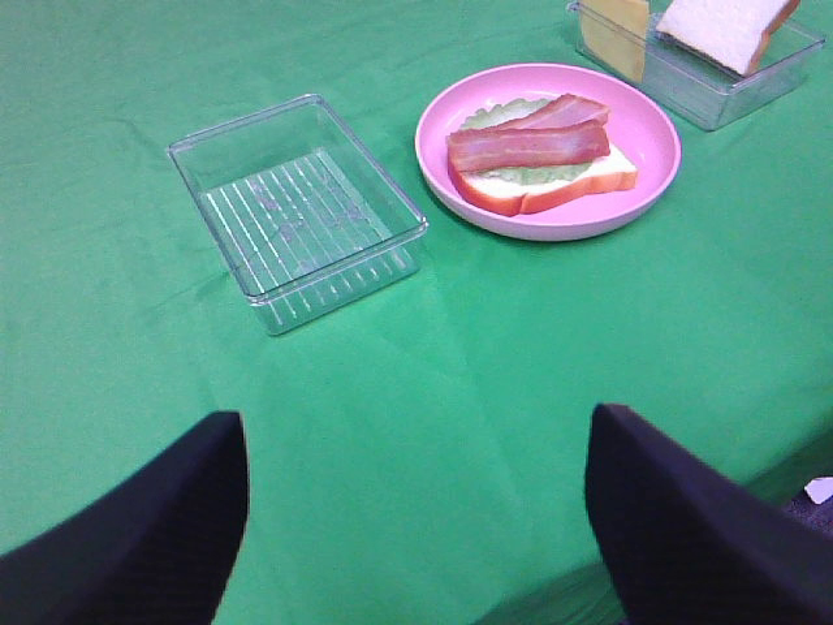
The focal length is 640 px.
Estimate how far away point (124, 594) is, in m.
0.072
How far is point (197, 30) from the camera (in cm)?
72.1
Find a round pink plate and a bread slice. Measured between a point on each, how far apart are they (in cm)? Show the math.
Round pink plate: at (641, 129), depth ≈ 54.8 cm
Bread slice: at (730, 31), depth ≈ 60.7 cm
Difference across the image ≈ 14.8 cm
Depth difference = 60.7 − 54.8 = 5.9 cm
Distance = √(difference across the image² + depth difference²) = √(14.8² + 5.9²) = 15.9 cm
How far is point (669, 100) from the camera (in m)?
0.592
